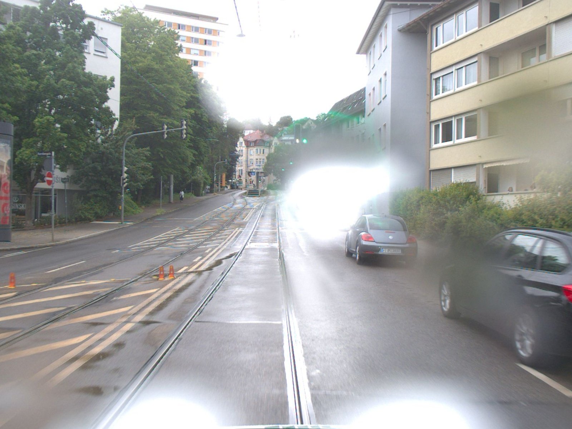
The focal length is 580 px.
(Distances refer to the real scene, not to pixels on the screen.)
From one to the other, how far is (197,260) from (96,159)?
26308mm

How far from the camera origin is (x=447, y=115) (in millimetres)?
32753

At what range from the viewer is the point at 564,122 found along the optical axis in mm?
24892

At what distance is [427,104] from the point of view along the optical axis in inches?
1365

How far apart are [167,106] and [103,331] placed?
176 ft

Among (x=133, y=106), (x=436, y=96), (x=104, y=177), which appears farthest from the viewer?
(x=133, y=106)

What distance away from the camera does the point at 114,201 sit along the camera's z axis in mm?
42449

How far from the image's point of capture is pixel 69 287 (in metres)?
11.6

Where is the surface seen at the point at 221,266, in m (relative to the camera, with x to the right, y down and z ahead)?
(-1.78, 1.35, 15.84)

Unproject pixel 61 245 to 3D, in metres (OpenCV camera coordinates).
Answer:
(-9.44, 1.24, 24.21)

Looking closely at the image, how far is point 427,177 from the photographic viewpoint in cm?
3456

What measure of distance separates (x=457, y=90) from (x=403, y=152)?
5905 millimetres

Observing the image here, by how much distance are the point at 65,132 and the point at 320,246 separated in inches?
850

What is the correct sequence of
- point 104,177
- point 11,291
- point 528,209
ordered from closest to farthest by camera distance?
point 11,291 < point 528,209 < point 104,177

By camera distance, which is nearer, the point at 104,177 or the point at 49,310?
the point at 49,310

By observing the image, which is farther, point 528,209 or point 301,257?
point 301,257

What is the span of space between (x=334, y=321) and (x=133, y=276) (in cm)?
667

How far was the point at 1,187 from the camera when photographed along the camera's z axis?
24036 mm

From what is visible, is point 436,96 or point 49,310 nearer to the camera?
point 49,310

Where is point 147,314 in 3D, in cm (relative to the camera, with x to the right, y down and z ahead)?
(-208, 143, 866)

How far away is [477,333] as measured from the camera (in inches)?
304

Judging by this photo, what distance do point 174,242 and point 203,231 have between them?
6.84 m

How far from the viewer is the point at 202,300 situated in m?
9.93
